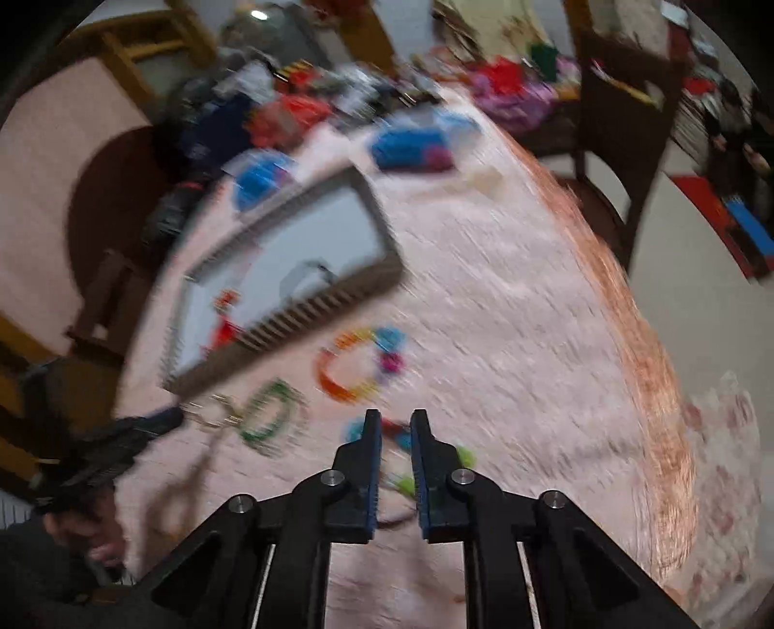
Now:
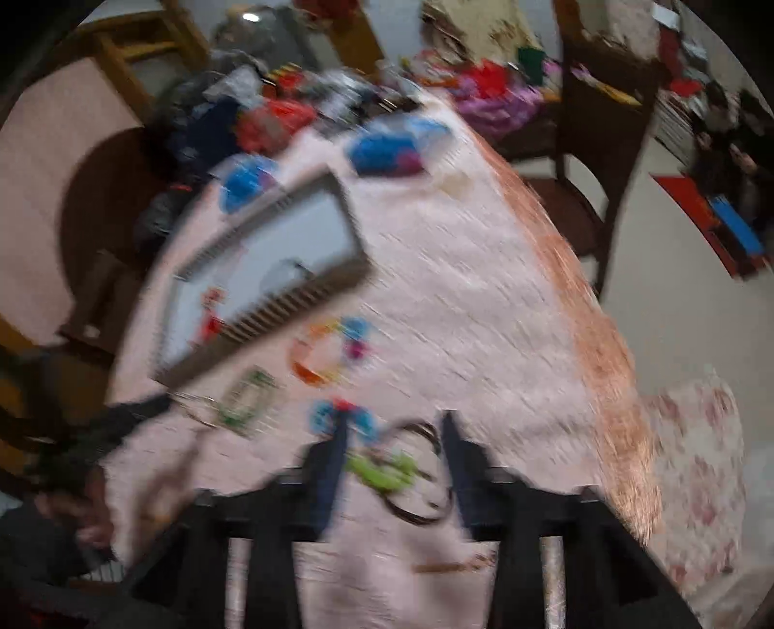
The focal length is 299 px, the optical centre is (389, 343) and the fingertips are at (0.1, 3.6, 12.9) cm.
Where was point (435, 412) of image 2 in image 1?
[480, 433]
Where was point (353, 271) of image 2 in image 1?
[384, 275]
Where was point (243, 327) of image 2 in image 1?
[260, 334]
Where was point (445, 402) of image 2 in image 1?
[490, 422]
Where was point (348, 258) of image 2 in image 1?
[377, 260]
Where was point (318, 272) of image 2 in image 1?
[343, 275]
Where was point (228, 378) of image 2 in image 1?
[245, 389]
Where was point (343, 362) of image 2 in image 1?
[375, 375]
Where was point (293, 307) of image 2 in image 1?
[317, 313]
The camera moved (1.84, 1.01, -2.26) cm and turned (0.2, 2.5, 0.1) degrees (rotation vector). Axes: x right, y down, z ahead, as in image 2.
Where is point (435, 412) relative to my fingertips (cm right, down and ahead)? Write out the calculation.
Same point in image 1: (480, 433)
Lens distortion: too large to triangulate
Estimated depth ≈ 20.5 cm
Right of the camera ≈ 3.2 cm
Down from the camera ≈ 4.9 cm
Offset = (right, down, depth) - fingertips = (3.2, 4.9, 20.5) - (0.1, 3.6, 12.9) = (3.1, 1.3, 7.6) cm
Between the fingers? no
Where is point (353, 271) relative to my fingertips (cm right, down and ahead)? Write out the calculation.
Same point in image 1: (384, 275)
Lens distortion: small
Without the rotation = (384, 275) rotated by (-0.2, -2.5, -0.1) degrees = (371, 276)
Parallax in x = 371 - 353 = 18 px
Pixels from centre = 371 - 389 = -18 px
Depth = (focal length × move right - pixels from centre × move ahead) / parallax = (299 × 1.84 - (-18) × (-2.26)) / 18 = (550.16 - 40.68) / 18 = 509.48 / 18 = 28.3 cm
Right of the camera = (x - centre x) × depth / focal length = (353 - 389) × 28.3 / 299 = -3.4 cm
Down from the camera = (y - centre y) × depth / focal length = (271 - 343) × 28.3 / 299 = -6.8 cm
Offset = (right, down, depth) - fingertips = (-3.4, -6.8, 28.3) - (0.1, 3.6, 12.9) = (-3.5, -10.4, 15.4) cm
Between the fingers? no
